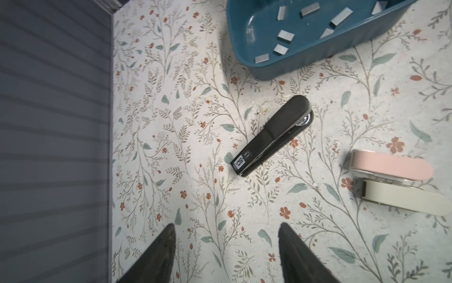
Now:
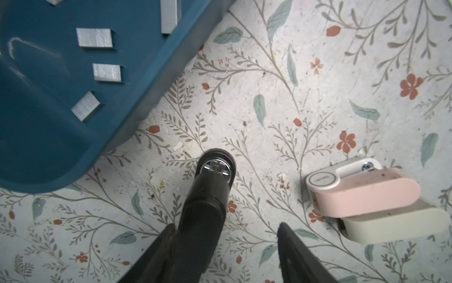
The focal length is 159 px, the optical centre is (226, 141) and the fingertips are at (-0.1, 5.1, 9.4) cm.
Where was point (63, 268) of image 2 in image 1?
[191, 124]
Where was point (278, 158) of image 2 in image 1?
[341, 131]
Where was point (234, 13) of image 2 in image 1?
[357, 49]
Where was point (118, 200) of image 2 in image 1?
[240, 106]
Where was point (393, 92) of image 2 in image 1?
[449, 131]
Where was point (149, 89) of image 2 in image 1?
[303, 53]
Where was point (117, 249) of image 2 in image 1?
[221, 130]
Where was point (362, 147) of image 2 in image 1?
[406, 155]
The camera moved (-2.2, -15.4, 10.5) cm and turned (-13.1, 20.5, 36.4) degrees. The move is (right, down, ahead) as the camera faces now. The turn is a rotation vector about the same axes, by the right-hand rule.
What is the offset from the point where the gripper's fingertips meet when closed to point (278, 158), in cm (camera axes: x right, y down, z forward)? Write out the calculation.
Match in image 1: (341, 131)
Lens distortion: small
Without the rotation = (341, 131) rotated by (13.1, -20.5, -36.4) degrees = (243, 54)
Parallax in y = 54 − 158 = -104 px
Pixels from centre = 54 − 141 = -87 px
Depth = (focal length × move down − pixels from centre × move ahead) / parallax = (159 × (-15.4) − (-87) × 10.5) / (-104) = (-2448.6 − (-913.5)) / (-104) = -1535.1 / (-104) = 14.8 cm
Right of the camera = (x − centre x) × depth / focal length = (278 − 226) × 14.8 / 159 = 4.8 cm
Down from the camera = (y − centre y) × depth / focal length = (158 − 141) × 14.8 / 159 = 1.6 cm
From the fingertips = (right, down, depth) − fingertips = (4.8, 1.6, 14.8) − (-0.1, 5.1, 9.4) = (4.9, -3.5, 5.4) cm
If I closed now, would that point be between the fingertips? no
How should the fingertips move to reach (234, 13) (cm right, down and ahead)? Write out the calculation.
Match in image 1: (357, 49)
Lens distortion: small, but non-square pixels can throw off triangulation
Depth by eye ≈ 12.5 cm
Right of the camera ≈ 0.6 cm
Down from the camera ≈ -9.4 cm
From the fingertips = (right, down, depth) − fingertips = (0.6, -9.4, 12.5) − (-0.1, 5.1, 9.4) = (0.7, -14.5, 3.1) cm
If I closed now, would that point be between the fingertips? no
